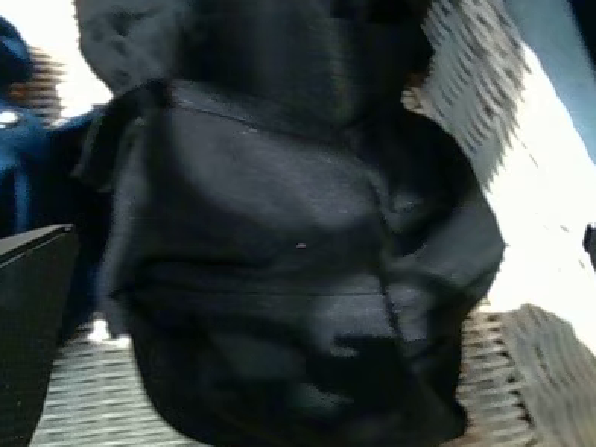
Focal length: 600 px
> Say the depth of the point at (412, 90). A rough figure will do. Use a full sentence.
The point at (412, 90) is at a depth of 27 cm.
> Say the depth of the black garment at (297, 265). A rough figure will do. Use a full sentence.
The black garment at (297, 265) is at a depth of 20 cm.
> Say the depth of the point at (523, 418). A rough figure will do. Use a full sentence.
The point at (523, 418) is at a depth of 23 cm.
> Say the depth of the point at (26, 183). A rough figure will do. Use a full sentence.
The point at (26, 183) is at a depth of 21 cm.
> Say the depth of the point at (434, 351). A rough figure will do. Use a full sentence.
The point at (434, 351) is at a depth of 22 cm.
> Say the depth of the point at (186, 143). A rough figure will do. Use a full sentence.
The point at (186, 143) is at a depth of 20 cm.
